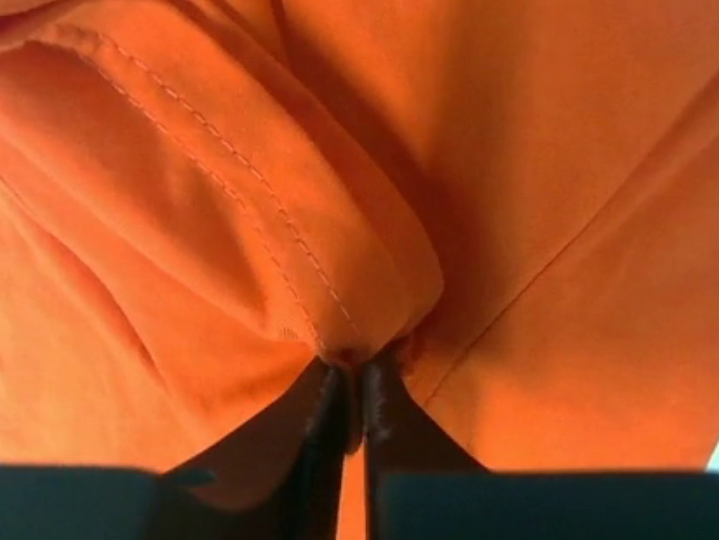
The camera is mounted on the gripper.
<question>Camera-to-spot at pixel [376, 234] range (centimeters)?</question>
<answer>About 13.1 cm</answer>
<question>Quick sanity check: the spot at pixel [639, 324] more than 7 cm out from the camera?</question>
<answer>Yes</answer>
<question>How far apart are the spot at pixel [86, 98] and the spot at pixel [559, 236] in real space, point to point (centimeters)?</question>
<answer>About 9.7 cm</answer>
